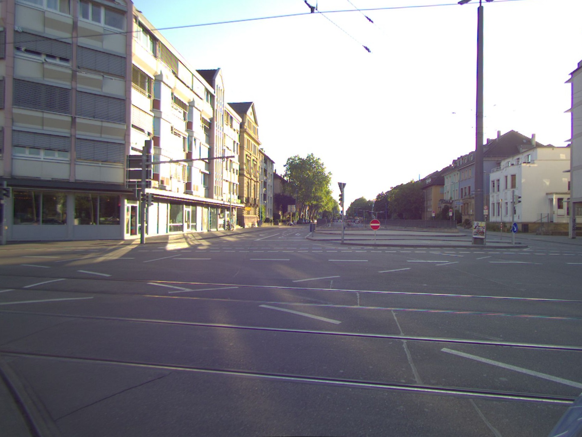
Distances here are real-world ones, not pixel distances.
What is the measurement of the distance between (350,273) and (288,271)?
170 centimetres

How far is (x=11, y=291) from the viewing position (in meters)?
7.31

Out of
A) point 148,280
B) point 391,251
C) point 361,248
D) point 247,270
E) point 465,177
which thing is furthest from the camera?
point 465,177

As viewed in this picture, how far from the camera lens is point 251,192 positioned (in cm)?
6533

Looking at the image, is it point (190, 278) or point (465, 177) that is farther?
point (465, 177)

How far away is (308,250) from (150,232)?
60.6 feet

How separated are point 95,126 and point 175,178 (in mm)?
8375

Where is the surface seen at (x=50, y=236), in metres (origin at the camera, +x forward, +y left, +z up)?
(24.22, 15.74, -1.13)

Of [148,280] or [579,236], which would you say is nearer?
[148,280]

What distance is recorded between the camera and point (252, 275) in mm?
9367

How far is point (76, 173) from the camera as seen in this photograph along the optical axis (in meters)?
24.5

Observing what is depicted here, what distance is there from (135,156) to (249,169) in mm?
40258

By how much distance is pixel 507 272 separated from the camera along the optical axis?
33.2 feet

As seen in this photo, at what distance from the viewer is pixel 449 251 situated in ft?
53.3

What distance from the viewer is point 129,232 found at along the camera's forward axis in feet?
92.9

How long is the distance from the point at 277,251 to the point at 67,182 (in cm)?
1601

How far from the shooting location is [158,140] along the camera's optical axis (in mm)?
30689

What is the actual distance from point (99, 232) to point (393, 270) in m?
22.5

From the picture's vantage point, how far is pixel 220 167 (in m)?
45.8

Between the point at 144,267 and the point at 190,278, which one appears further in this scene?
the point at 144,267

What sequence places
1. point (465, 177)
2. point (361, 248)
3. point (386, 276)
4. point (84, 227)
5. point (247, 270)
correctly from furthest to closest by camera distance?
1. point (465, 177)
2. point (84, 227)
3. point (361, 248)
4. point (247, 270)
5. point (386, 276)

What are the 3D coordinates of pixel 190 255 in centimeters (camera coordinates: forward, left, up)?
(1461, 399, -143)

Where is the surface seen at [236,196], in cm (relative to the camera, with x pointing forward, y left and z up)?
(5499, 817, 319)
